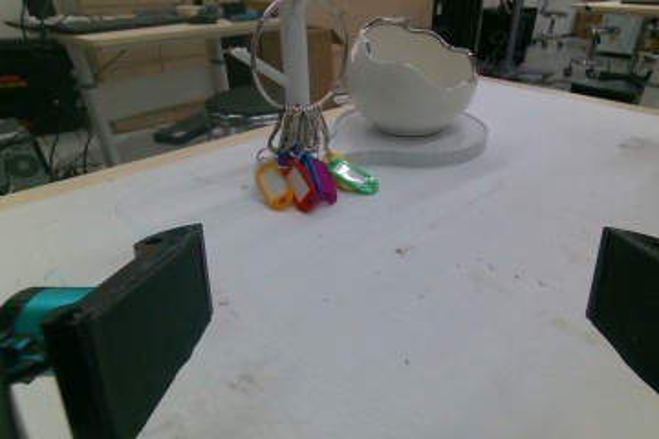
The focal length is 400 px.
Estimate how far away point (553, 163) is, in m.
0.398
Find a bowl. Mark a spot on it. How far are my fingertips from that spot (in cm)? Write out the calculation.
Where the fingertips would meet: pixel (392, 245), depth ≈ 11.4 cm
Bowl: pixel (410, 74), depth ≈ 35.7 cm
Ahead = object depth − fingertip depth = 35.7 − 11.4 = 24.3 cm
Right of the fingertips ≈ 3.7 cm
Down from the fingertips ≈ -13.9 cm
Straight-line distance = √(ahead² + right² + down²) = √(24.3² + 3.7² + (-13.9)²) = 28.2 cm
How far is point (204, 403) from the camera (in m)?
0.175
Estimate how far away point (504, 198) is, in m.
0.336
